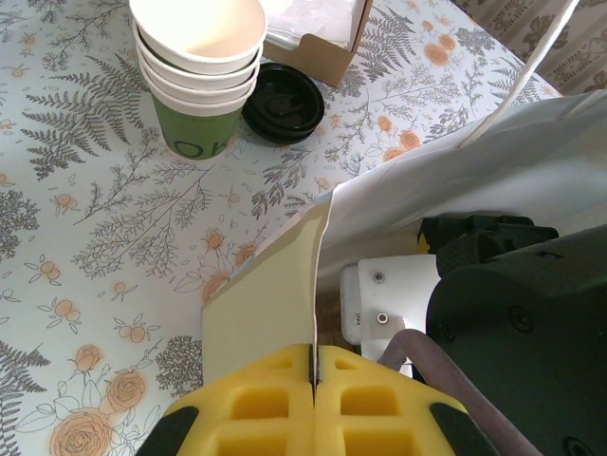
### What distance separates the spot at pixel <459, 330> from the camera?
About 10.0 cm

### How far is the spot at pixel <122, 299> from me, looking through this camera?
About 31.1 cm

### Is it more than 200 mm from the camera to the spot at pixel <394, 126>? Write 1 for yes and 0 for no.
1

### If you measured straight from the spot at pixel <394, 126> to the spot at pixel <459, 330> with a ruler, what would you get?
About 41.0 cm

